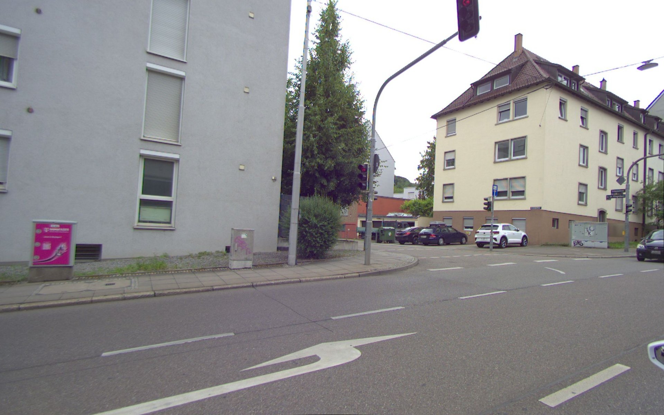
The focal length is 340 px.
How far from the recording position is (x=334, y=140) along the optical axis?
14.7m

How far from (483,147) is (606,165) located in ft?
36.9

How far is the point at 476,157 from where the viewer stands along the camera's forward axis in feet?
93.2

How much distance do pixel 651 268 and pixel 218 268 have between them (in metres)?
13.6

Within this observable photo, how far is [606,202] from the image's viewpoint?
95.3ft

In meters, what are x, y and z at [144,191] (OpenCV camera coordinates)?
(-6.22, -0.57, 11.12)

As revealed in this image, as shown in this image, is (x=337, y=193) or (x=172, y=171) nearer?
(x=172, y=171)

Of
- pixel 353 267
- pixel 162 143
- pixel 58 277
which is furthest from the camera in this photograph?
pixel 162 143

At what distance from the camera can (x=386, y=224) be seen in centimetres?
3126

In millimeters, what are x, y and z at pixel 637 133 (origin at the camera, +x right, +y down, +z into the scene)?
(28906, -7013, 32485)

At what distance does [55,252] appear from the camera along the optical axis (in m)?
7.56

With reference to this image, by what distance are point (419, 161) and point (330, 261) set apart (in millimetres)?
45552

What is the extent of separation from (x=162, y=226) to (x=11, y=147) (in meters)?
4.28

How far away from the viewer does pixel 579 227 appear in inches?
892

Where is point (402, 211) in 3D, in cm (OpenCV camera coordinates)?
(774, 14, 3884)

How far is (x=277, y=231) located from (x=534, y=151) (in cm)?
2034

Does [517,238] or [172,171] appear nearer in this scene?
[172,171]

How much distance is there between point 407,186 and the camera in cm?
7730

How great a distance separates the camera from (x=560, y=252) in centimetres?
1700

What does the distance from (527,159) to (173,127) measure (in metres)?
23.5

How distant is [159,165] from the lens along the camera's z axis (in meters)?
11.3

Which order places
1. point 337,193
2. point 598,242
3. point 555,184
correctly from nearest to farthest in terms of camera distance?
point 337,193 → point 598,242 → point 555,184

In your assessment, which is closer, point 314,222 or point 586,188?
point 314,222
